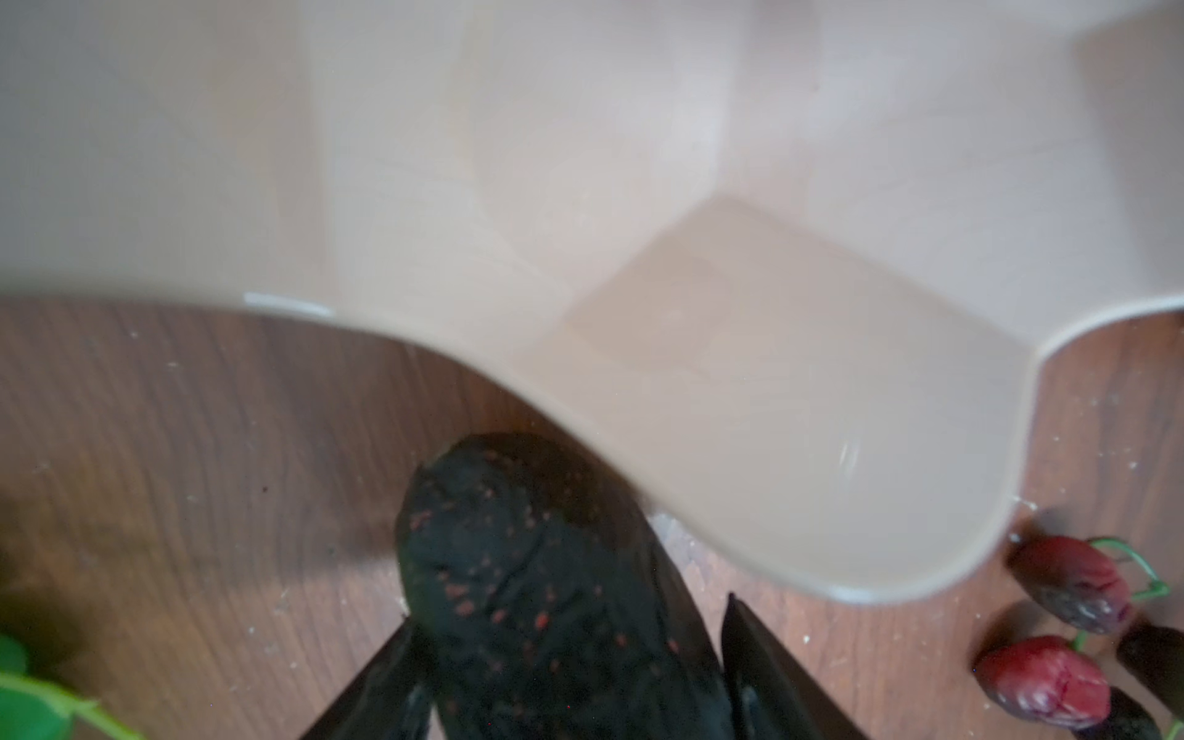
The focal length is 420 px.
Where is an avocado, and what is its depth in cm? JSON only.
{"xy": [512, 525], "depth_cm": 6.8}
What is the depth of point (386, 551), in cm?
10.9
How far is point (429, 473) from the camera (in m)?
0.075
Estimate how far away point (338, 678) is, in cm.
11.8
